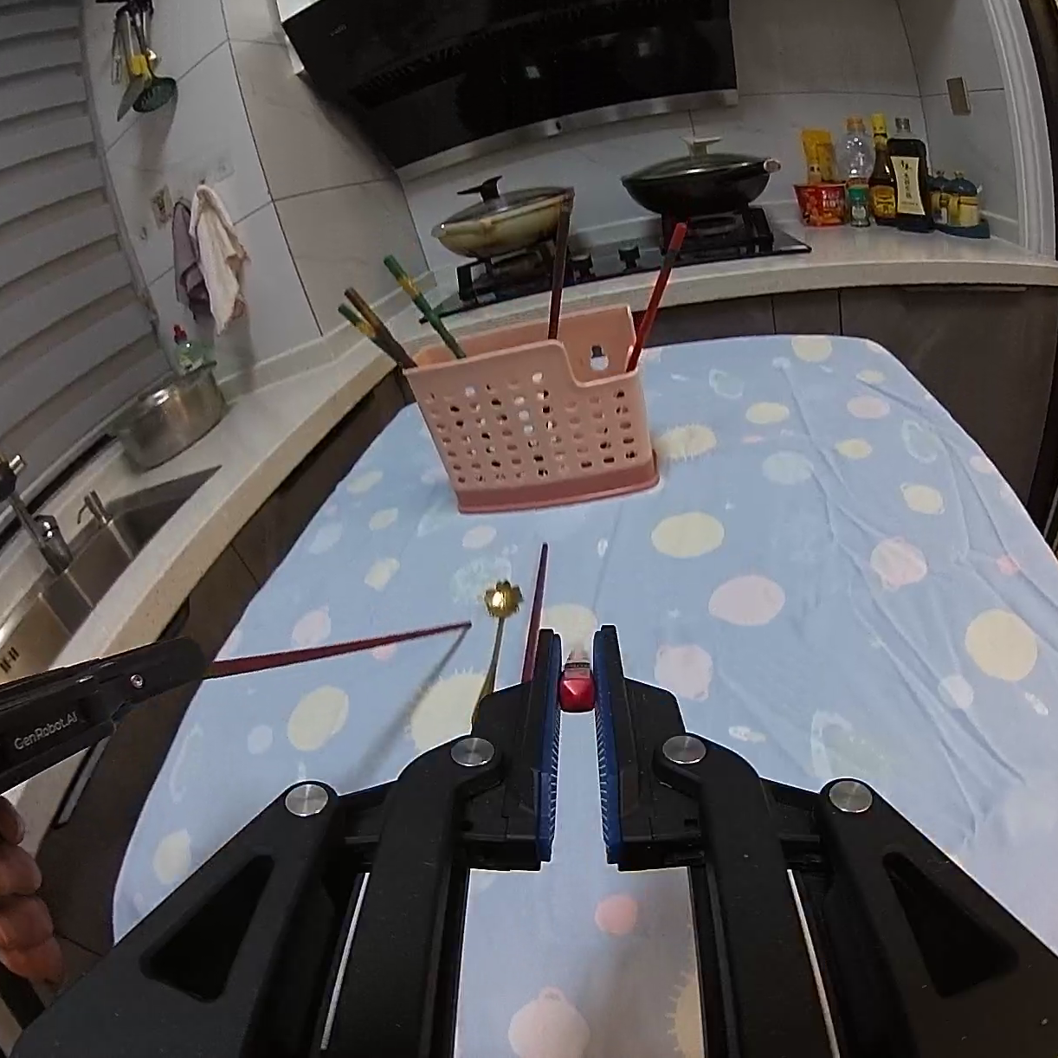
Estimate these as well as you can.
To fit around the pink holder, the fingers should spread seven inches.
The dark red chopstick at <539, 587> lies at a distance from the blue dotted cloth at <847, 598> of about eight inches.
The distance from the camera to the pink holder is seventeen inches.
